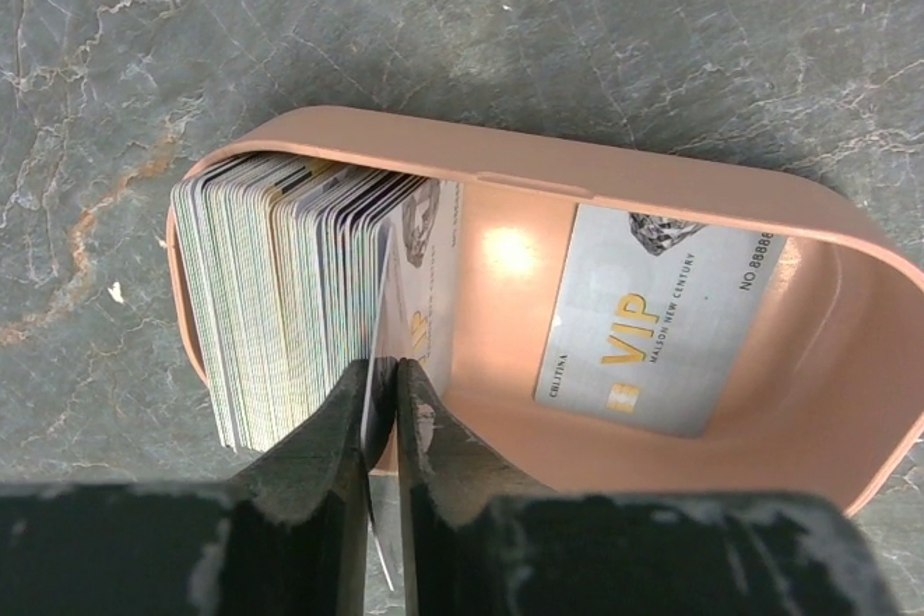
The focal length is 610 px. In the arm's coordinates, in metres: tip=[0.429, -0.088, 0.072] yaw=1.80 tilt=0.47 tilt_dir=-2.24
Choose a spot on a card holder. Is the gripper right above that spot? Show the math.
Card holder: pixel (845, 365)
Where the gripper would land: (401, 334)
Gap right in the picture ≈ 0.115 m
Gap up in the picture ≈ -0.006 m
Picture right, in the arm's axes = (cos(yaw), sin(yaw)) = (cos(1.80), sin(1.80)) = (-0.227, 0.974)
Picture up, in the arm's axes = (-sin(yaw), cos(yaw)) = (-0.974, -0.227)
Move = gap right · picture right + gap up · picture up = 0.115 · (-0.227, 0.974) + (-0.006) · (-0.974, -0.227) = (-0.020, 0.113) m
Target = tip + move = (0.429, -0.088) + (-0.020, 0.113) = (0.409, 0.025) m
Length of the move = √((-0.020)² + 0.113²) = 0.115 m
Lined up (within 0.02 m)? 0.115 ≥ 0.02, so no
